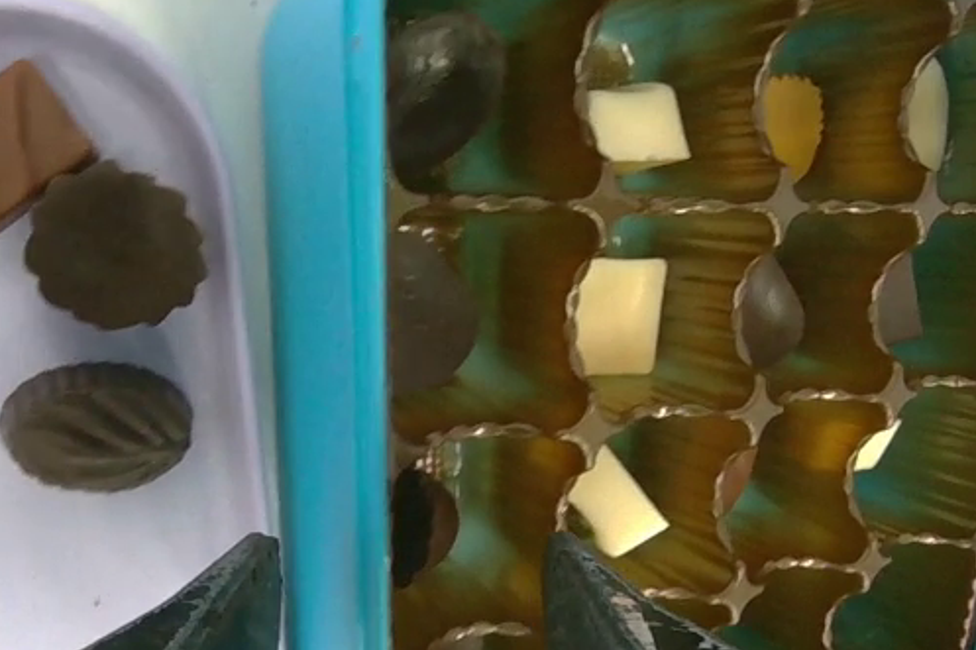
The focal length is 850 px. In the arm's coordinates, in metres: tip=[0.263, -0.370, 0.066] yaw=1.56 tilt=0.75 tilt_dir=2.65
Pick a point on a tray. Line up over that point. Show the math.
Tray: at (849, 574)
Going straight down, the gripper lands at: (318, 472)
Offset right in the image ~ 0.124 m
Offset up in the image ~ -0.031 m
Image right, in the arm's axes = (cos(yaw), sin(yaw)) = (cos(1.56), sin(1.56)) = (0.011, 1.000)
Image up, in the arm's axes = (-sin(yaw), cos(yaw)) = (-1.000, 0.011)
Move = offset right * image right + offset up * image up = 0.124 * (0.011, 1.000) + (-0.031) * (-1.000, 0.011) = (0.032, 0.124) m
New position = tip + move = (0.263, -0.370) + (0.032, 0.124) = (0.295, -0.246) m
Length of the move = sqrt(0.032**2 + 0.124**2) = 0.128 m
Lined up already (within 0.02 m)? 0.128 >= 0.02, so no
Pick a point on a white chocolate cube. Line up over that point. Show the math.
White chocolate cube: at (623, 285)
Going straight down, the gripper lands at: (318, 472)
Offset right in the image ~ 0.065 m
Offset up in the image ~ 0.043 m
Image right, in the arm's axes = (cos(yaw), sin(yaw)) = (cos(1.56), sin(1.56)) = (0.011, 1.000)
Image up, in the arm's axes = (-sin(yaw), cos(yaw)) = (-1.000, 0.011)
Move = offset right * image right + offset up * image up = 0.065 * (0.011, 1.000) + 0.043 * (-1.000, 0.011) = (-0.042, 0.065) m
New position = tip + move = (0.263, -0.370) + (-0.042, 0.065) = (0.221, -0.305) m
Length of the move = sqrt((-0.042)**2 + 0.065**2) = 0.077 m
Lined up already (within 0.02 m)? 0.077 >= 0.02, so no
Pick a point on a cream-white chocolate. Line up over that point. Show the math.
Cream-white chocolate: at (635, 118)
Going straight down, the gripper lands at: (318, 472)
Offset right in the image ~ 0.060 m
Offset up in the image ~ 0.077 m
Image right, in the arm's axes = (cos(yaw), sin(yaw)) = (cos(1.56), sin(1.56)) = (0.011, 1.000)
Image up, in the arm's axes = (-sin(yaw), cos(yaw)) = (-1.000, 0.011)
Move = offset right * image right + offset up * image up = 0.060 * (0.011, 1.000) + 0.077 * (-1.000, 0.011) = (-0.076, 0.061) m
New position = tip + move = (0.263, -0.370) + (-0.076, 0.061) = (0.187, -0.309) m
Length of the move = sqrt((-0.076)**2 + 0.061**2) = 0.097 m
Lined up already (within 0.02 m)? 0.097 >= 0.02, so no
